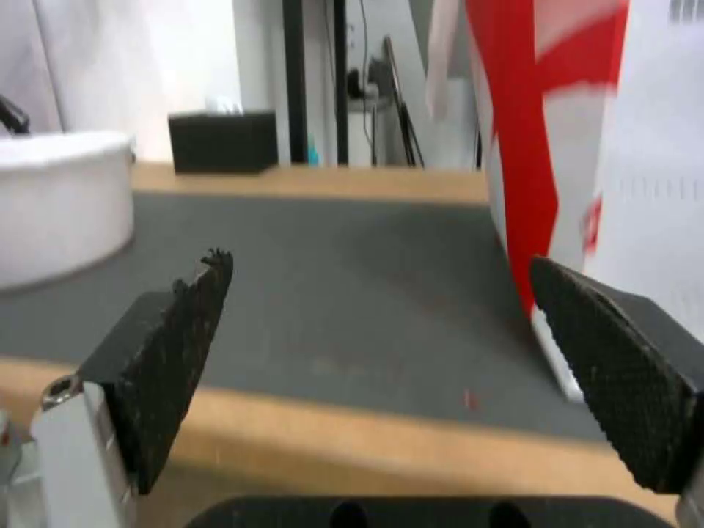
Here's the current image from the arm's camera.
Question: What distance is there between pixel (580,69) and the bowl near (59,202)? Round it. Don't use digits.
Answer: Forty-four centimetres.

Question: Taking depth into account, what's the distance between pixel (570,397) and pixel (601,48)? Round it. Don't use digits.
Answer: Sixteen centimetres.

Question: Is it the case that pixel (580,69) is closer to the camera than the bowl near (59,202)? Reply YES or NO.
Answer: YES.

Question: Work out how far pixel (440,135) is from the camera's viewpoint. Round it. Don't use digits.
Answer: Two hundred ninety-nine centimetres.

